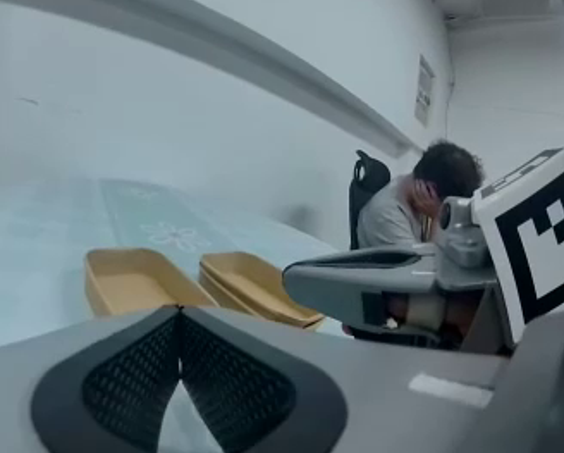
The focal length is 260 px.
Operator: Point 18,283 from point 312,47, distance?
1) 233.5 centimeters
2) 144.1 centimeters
3) 88.9 centimeters
4) 378.5 centimeters
Robot: 2)
Operator: Please tell me the depth of point 64,198 as seen from the camera.
1) 68.8 centimeters
2) 33.4 centimeters
3) 47.9 centimeters
Robot: 3)
Operator: Guess how far point 312,47 is from the lens.
1) 116.2 centimeters
2) 78.5 centimeters
Robot: 1)
Operator: Determine whether point 313,217 is positioned farther from the camera than point 255,293.
1) Yes
2) No
Robot: 1)
Operator: Which of point 18,283 or point 272,86 is the shorter distance from the camera?
1) point 18,283
2) point 272,86
Robot: 1)
Operator: Camera distance of point 291,188?
1) 78.7 centimeters
2) 158.5 centimeters
Robot: 2)
